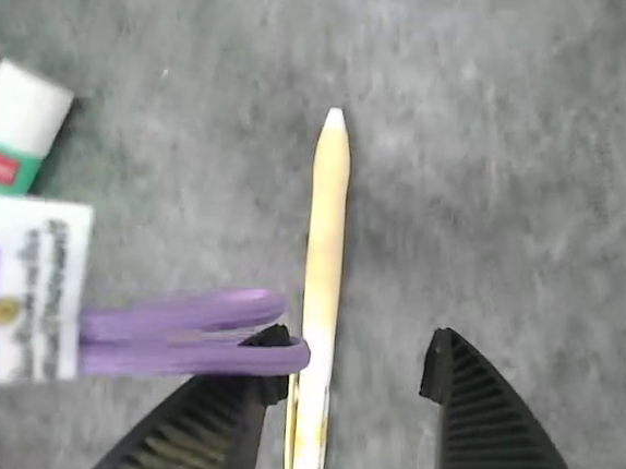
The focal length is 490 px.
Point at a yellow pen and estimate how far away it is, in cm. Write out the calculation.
Position in the image: (326, 240)
Edges: (304, 314), (337, 317)
Span in pixels = sqrt((337 - 304)^2 + (317 - 314)^2) = 33 px
True span: about 1.1 cm
Distance = focal length * true span / span in pixels = 490 * 1.1 / 33 = 16.3 cm
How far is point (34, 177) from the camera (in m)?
0.16
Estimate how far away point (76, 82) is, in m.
0.16
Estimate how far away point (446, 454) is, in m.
0.09
